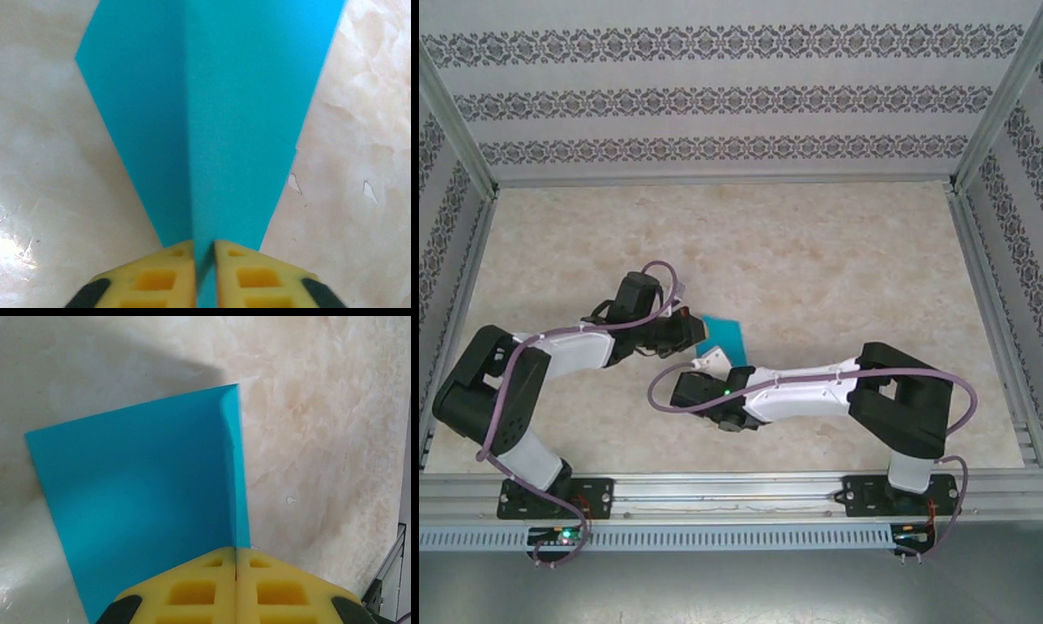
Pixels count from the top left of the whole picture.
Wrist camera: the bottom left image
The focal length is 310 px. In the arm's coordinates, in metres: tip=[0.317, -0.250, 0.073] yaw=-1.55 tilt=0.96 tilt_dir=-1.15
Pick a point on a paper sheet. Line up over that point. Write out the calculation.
Paper sheet: at (144, 496)
Where the gripper would land: (138, 527)
Offset right in the picture: about 0.003 m
Offset up in the picture: about 0.012 m
Picture right, in the arm's axes = (cos(yaw), sin(yaw)) = (cos(-1.55), sin(-1.55)) = (0.021, -1.000)
Picture up, in the arm's axes = (-sin(yaw), cos(yaw)) = (1.000, 0.021)
Move = offset right * picture right + offset up * picture up = 0.003 * (0.021, -1.000) + 0.012 * (1.000, 0.021) = (0.012, -0.003) m
New position = tip + move = (0.317, -0.250) + (0.012, -0.003) = (0.329, -0.253) m
Length of the move = sqrt(0.012^2 + (-0.003)^2) = 0.012 m
Lined up before moving (within 0.02 m)? 0.012 < 0.02, so yes
